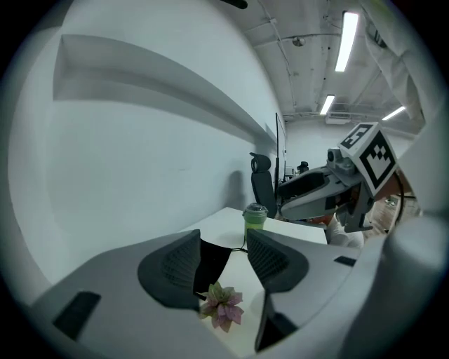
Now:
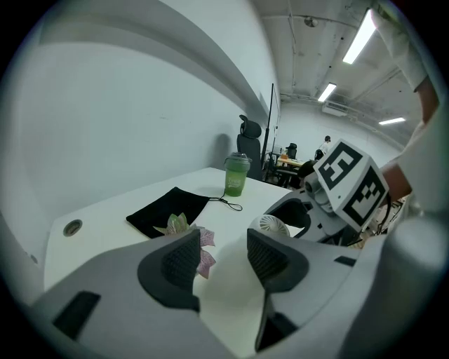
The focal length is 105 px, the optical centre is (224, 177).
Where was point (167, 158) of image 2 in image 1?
[187, 205]
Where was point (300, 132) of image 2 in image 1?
[309, 149]
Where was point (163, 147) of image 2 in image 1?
[183, 196]
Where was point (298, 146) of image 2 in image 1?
[309, 164]
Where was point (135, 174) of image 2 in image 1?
[159, 224]
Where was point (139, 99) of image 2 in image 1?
[158, 155]
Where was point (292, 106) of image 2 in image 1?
[297, 125]
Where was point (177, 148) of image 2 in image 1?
[196, 194]
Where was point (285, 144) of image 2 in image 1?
[296, 163]
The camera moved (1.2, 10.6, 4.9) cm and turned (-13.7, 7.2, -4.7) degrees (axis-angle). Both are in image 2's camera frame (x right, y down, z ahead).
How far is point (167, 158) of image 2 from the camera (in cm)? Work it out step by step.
In image 1: (187, 205)
Lens distortion: too large to triangulate
Depth ≈ 52.4 cm
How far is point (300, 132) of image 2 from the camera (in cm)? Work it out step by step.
In image 1: (309, 149)
Lens distortion: too large to triangulate
Depth ≈ 388.8 cm
